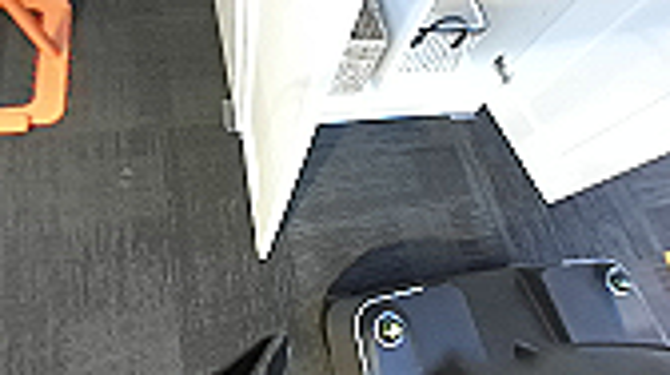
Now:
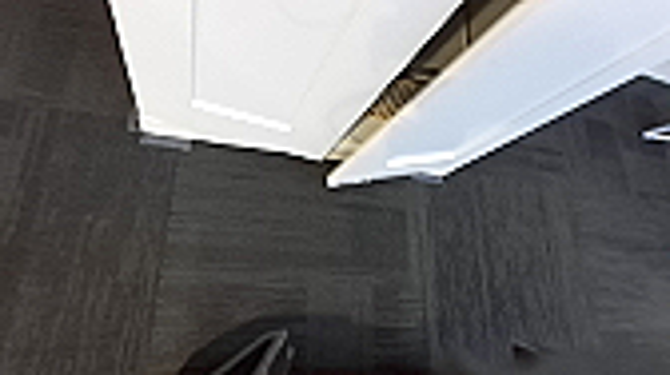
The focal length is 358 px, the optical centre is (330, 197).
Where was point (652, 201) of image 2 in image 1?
hidden
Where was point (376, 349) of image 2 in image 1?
[465, 257]
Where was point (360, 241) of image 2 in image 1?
[426, 177]
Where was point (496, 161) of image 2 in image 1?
hidden
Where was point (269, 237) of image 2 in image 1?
[356, 188]
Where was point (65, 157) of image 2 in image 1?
[191, 161]
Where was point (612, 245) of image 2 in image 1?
hidden
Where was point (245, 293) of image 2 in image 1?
[352, 234]
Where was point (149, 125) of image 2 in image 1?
[244, 122]
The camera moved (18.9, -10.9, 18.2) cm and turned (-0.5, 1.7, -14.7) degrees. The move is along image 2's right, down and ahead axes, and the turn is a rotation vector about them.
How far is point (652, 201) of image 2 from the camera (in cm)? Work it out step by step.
In image 1: hidden, so can't triangulate
Depth: about 139.6 cm
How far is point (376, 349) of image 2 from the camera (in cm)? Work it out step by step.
In image 1: (465, 257)
Lens distortion: small
With the camera's turn undone = (465, 257) rotated by (0.5, -1.7, 14.7) degrees = (434, 284)
Disparity in y = 284 - 349 = -65 px
Pixels from centre = 284 - 197 = 87 px
Depth = (focal length * move down - pixels from centre * move ahead) / disparity = (358 * (-10.9) - 87 * 18.2) / (-65) = (-3902.2 - 1583.4) / (-65) = -5485.6 / (-65) = 84.4 cm
